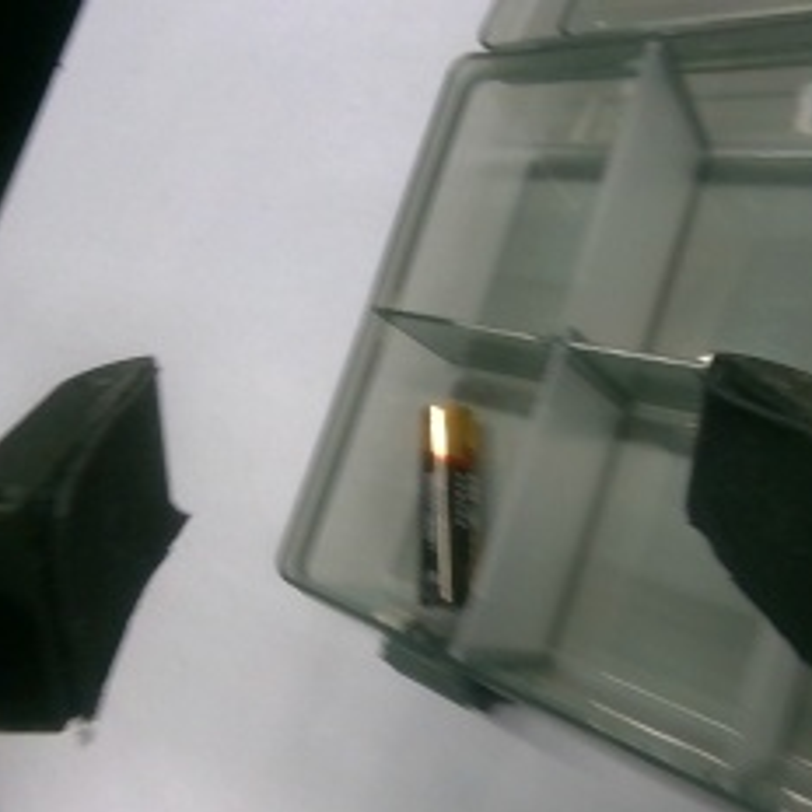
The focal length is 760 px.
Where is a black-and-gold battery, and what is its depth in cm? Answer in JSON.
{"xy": [449, 421], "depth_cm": 19.0}
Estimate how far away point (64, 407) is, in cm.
8.9
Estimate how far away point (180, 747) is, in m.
0.227
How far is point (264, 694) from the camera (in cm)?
21.4
